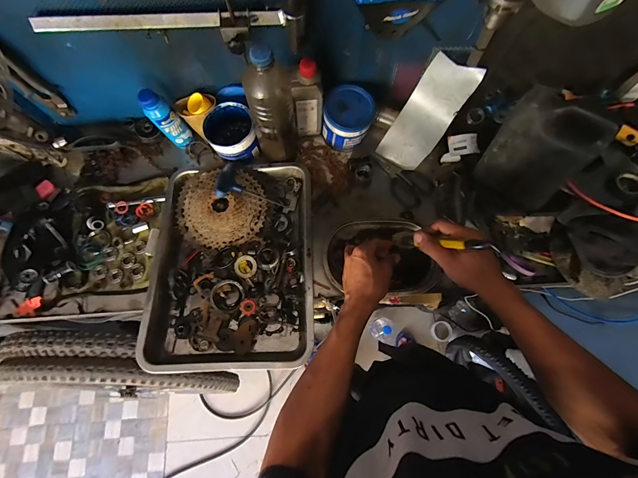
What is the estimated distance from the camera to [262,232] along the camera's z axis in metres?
0.598

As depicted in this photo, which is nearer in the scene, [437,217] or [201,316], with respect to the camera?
[201,316]

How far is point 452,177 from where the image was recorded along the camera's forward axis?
647mm

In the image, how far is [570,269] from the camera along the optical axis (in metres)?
0.559

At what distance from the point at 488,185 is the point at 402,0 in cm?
34.4

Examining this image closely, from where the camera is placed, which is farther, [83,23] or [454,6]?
[454,6]

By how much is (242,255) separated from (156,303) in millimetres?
171

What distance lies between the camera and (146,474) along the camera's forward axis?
1.228 m

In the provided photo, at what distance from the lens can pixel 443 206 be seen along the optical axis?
61.4 cm

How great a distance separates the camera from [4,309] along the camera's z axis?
0.582 metres

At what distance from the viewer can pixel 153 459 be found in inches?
48.93

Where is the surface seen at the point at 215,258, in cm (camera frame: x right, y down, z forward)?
(-19.9, 3.8, 57.9)

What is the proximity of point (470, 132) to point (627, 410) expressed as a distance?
20.59 inches

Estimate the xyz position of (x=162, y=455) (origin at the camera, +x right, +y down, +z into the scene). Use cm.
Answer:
(-65.1, 90.1, 125.0)

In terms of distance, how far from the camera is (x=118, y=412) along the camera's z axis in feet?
4.267

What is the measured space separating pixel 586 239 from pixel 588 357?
10.30 inches

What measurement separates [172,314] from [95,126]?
1.589 ft

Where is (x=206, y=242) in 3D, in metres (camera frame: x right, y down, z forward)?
(-0.222, 0.007, 0.591)

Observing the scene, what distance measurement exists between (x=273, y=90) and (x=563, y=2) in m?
0.347

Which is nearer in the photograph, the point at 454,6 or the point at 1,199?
the point at 454,6

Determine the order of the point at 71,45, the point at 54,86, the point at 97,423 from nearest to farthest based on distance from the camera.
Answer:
the point at 71,45 < the point at 54,86 < the point at 97,423

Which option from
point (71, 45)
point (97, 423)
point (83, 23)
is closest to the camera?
point (83, 23)

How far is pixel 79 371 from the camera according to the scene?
0.720m
